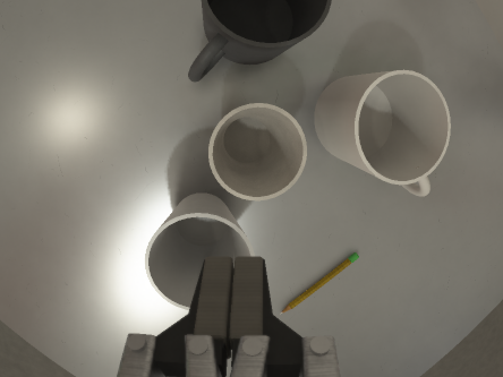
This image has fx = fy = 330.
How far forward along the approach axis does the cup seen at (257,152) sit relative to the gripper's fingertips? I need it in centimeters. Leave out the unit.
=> 21.4
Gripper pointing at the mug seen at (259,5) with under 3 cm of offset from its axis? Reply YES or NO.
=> NO
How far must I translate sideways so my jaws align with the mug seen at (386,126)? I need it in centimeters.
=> 13.7 right
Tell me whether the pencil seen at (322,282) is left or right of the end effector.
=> right
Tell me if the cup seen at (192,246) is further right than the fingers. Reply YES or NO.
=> NO
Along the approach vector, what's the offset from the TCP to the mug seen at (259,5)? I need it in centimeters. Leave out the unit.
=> 26.5
